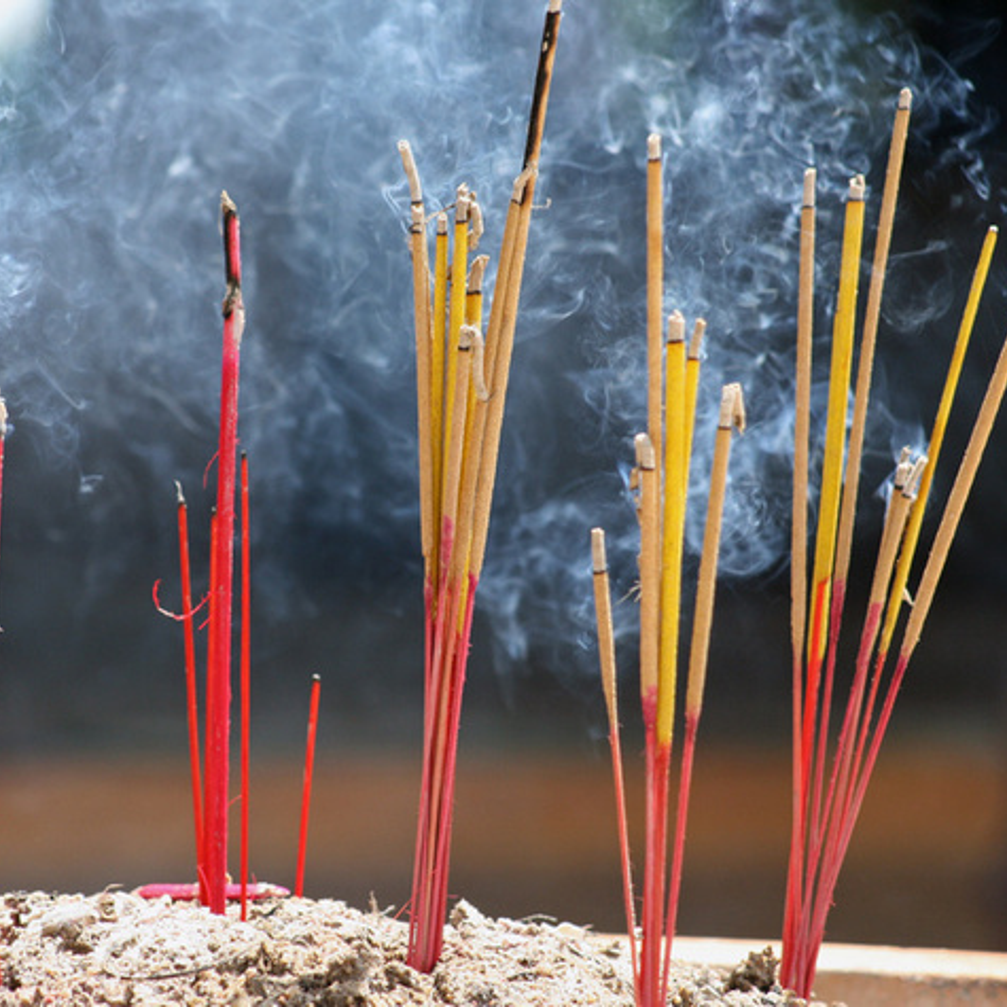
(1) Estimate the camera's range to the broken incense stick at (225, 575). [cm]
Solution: Close to 55.4 centimeters.
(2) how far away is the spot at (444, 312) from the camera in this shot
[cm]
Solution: Somewhere near 53.6 centimeters.
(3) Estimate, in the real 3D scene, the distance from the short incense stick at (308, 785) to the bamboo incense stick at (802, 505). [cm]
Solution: Estimated: 15.1 centimeters.
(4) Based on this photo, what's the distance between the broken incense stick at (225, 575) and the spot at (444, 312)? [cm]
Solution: Close to 9.3 centimeters.
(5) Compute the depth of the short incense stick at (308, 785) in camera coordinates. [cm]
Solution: I'd say 55.2 centimeters.
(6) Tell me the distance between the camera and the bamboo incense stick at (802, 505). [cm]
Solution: The camera is 53.5 centimeters from the bamboo incense stick at (802, 505).
